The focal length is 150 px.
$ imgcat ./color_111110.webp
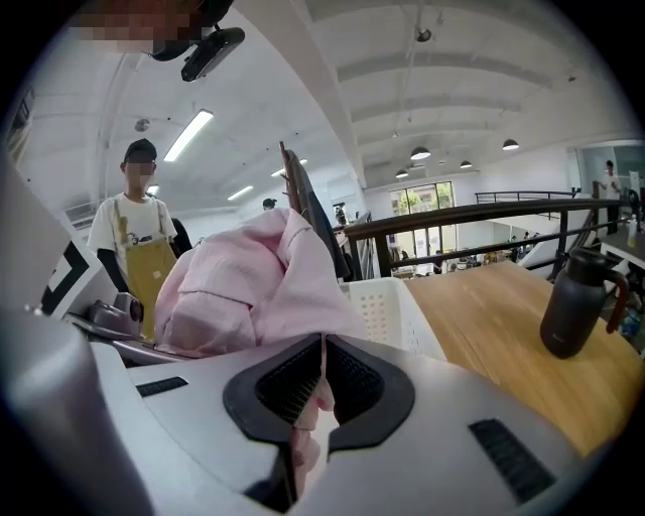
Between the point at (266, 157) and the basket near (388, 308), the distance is 5.30 m.
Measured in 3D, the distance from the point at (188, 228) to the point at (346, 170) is 5.74 m.
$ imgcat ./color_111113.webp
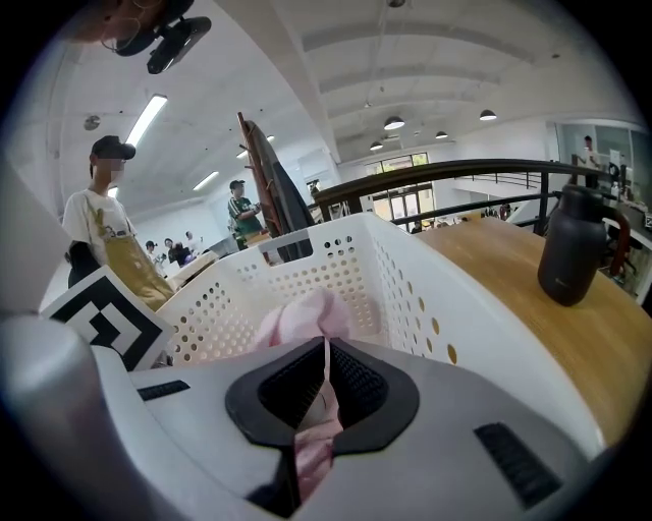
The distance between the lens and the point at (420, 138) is 4.65 m.
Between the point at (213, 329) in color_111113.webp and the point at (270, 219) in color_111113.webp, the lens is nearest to the point at (213, 329) in color_111113.webp.
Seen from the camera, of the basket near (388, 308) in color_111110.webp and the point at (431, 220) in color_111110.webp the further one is the point at (431, 220) in color_111110.webp.
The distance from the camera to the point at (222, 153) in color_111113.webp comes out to 3.49 m.
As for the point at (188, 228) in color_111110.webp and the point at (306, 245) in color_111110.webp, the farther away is the point at (188, 228) in color_111110.webp.
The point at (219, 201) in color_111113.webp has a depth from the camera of 4.71 m.
